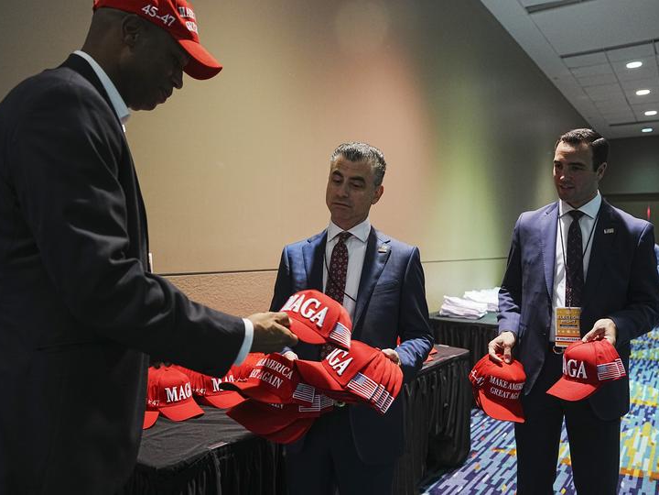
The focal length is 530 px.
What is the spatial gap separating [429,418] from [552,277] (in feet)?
4.30

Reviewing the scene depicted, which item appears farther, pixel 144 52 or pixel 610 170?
pixel 610 170

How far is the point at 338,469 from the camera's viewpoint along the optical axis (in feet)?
4.76

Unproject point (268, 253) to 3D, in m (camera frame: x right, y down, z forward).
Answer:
(-0.32, 0.03, 2.78)

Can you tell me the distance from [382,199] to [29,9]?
8.41ft

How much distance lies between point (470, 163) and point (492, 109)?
0.86 metres

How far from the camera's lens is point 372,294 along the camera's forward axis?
5.05 feet

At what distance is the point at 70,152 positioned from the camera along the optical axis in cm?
71

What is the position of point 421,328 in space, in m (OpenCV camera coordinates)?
(0.27, 0.24, 1.58)

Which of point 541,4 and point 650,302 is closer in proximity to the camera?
point 650,302

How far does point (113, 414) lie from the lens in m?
0.81

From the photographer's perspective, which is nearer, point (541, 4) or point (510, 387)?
point (510, 387)

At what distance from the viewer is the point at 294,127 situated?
292cm

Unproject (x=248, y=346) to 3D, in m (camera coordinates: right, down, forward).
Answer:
(-0.14, 0.17, 0.88)

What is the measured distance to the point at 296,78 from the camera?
9.59 feet

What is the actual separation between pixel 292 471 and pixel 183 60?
113 cm

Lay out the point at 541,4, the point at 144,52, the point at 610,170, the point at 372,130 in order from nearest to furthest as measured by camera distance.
1. the point at 144,52
2. the point at 372,130
3. the point at 541,4
4. the point at 610,170

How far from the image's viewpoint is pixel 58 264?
706 millimetres

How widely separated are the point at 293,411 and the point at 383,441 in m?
0.28

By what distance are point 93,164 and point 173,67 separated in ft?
0.94

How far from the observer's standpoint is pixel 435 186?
4659 millimetres

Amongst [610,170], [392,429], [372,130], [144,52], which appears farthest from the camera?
[610,170]

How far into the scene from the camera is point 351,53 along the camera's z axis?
11.2ft
